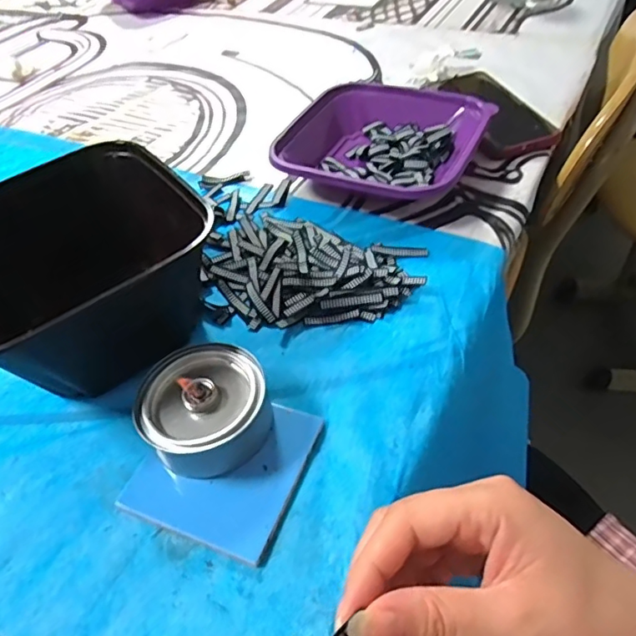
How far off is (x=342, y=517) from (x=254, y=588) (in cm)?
6.3

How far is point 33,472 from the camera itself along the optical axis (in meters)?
0.372

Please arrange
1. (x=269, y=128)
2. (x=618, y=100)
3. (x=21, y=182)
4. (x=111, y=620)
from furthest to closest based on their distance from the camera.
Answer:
(x=269, y=128) → (x=618, y=100) → (x=21, y=182) → (x=111, y=620)

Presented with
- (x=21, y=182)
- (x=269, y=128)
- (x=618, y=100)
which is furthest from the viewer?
(x=269, y=128)

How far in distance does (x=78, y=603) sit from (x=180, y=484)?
0.274 ft

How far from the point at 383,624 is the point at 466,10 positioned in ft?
3.322

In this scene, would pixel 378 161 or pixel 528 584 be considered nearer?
pixel 528 584

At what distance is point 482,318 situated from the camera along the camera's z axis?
438mm

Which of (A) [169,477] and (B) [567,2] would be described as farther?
(B) [567,2]

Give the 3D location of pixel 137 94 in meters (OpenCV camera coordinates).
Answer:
(-0.284, -0.351, 0.848)

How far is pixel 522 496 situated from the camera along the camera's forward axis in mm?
217

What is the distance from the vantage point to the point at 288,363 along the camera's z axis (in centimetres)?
40.8

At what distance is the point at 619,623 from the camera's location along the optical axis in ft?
0.654

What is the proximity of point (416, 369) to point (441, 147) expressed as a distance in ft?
1.005

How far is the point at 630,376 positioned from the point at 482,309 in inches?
44.17

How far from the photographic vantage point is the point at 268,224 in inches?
20.80

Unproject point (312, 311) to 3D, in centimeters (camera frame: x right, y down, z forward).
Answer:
(-0.4, -0.5, 43.9)

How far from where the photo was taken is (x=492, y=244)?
489mm

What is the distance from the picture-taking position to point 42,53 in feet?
3.555

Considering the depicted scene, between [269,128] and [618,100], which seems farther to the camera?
[269,128]

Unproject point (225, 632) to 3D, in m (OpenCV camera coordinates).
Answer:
(-0.049, 0.168, 0.289)

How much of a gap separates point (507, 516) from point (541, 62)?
76.0 cm

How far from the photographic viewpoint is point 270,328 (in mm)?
439
